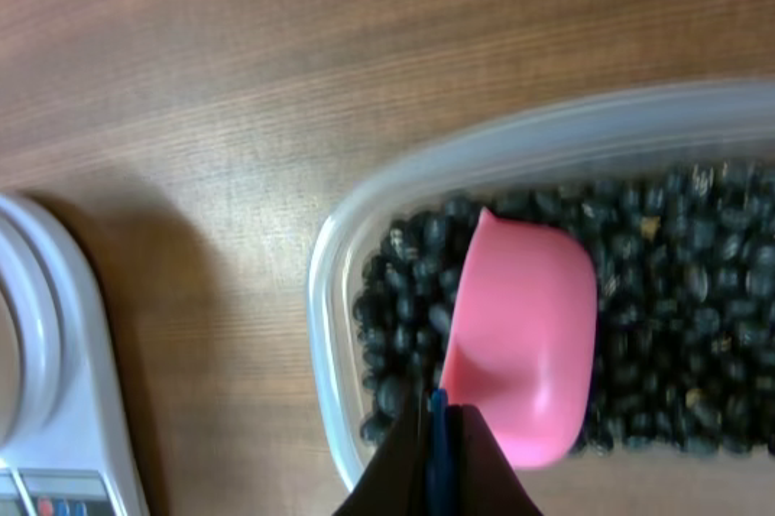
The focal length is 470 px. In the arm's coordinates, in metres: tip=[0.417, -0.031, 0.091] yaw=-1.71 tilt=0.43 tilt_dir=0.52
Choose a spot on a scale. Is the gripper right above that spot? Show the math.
Scale: pixel (58, 471)
Where the gripper would land: (465, 386)
Gap right in the picture ≈ -0.245 m
Gap up in the picture ≈ -0.100 m
Picture right, in the arm's axes = (cos(yaw), sin(yaw)) = (cos(-1.71), sin(-1.71)) = (-0.139, -0.990)
Picture up, in the arm's axes = (-sin(yaw), cos(yaw)) = (0.990, -0.139)
Move = gap right × picture right + gap up × picture up = -0.245 × (-0.139, -0.990) + (-0.100) × (0.990, -0.139) = (-0.065, 0.256) m
Goal = tip + move = (0.417, -0.031) + (-0.065, 0.256) = (0.352, 0.225) m
Distance to move = √((-0.065)² + 0.256²) = 0.264 m
Lined up (within 0.02 m)? 0.264 ≥ 0.02, so no
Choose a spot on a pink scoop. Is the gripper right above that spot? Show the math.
Pink scoop: pixel (518, 364)
Where the gripper would land: (465, 386)
Gap right in the picture ≈ 0.011 m
Gap up in the picture ≈ 0.005 m
Picture right, in the arm's axes = (cos(yaw), sin(yaw)) = (cos(-1.71), sin(-1.71)) = (-0.139, -0.990)
Picture up, in the arm's axes = (-sin(yaw), cos(yaw)) = (0.990, -0.139)
Move = gap right × picture right + gap up × picture up = 0.011 × (-0.139, -0.990) + 0.005 × (0.990, -0.139) = (0.003, -0.012) m
Goal = tip + move = (0.417, -0.031) + (0.003, -0.012) = (0.420, -0.043) m
Distance to move = √(0.003² + (-0.012)²) = 0.012 m
Lined up (within 0.02 m)? 0.012 < 0.02, so yes
